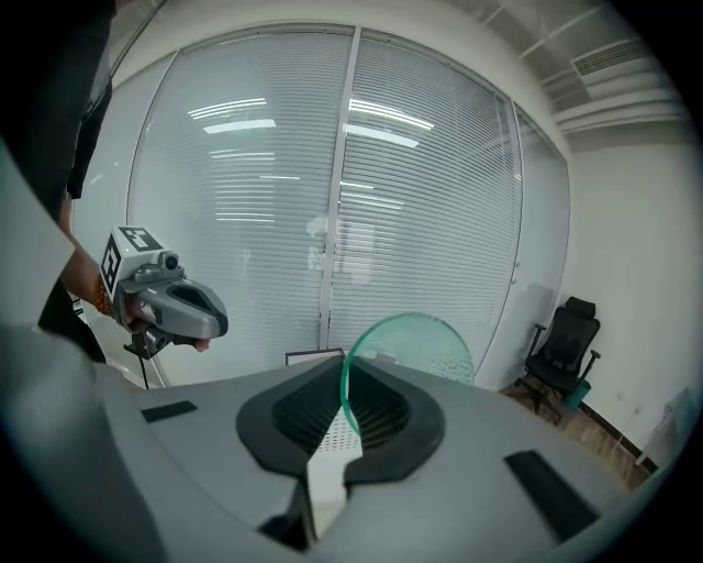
- depth to the spot at [307, 239]: 61.2 centimetres
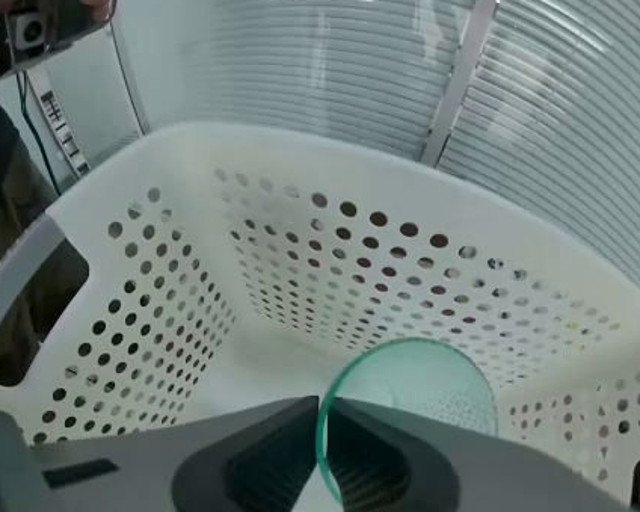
- depth to the spot at [396, 107]: 44.4 centimetres
